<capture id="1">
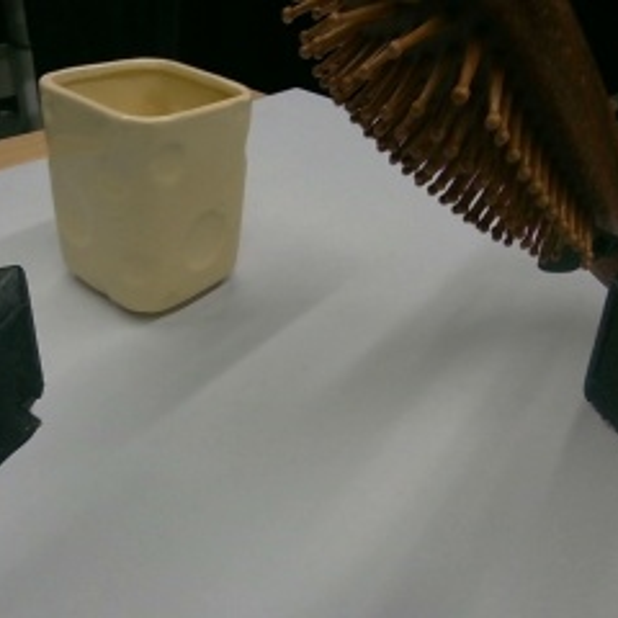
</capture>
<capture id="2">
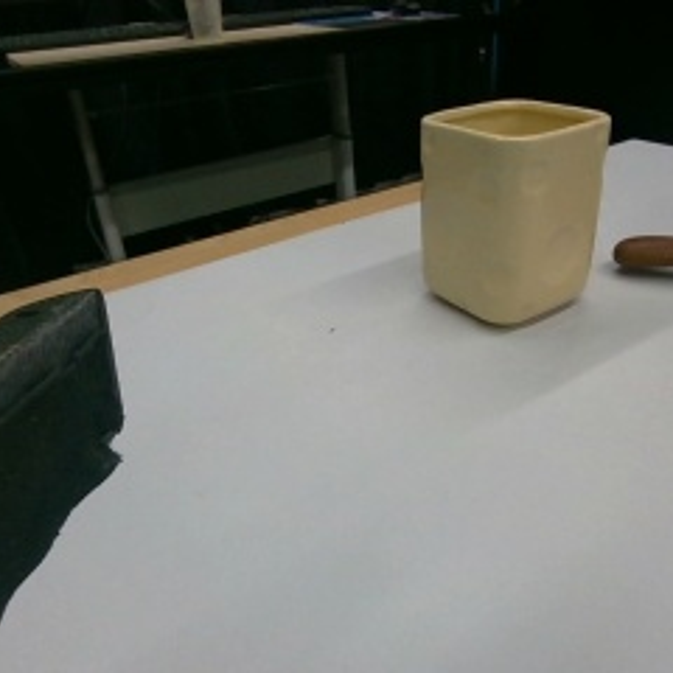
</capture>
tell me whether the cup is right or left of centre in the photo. Right
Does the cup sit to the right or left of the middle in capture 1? Left
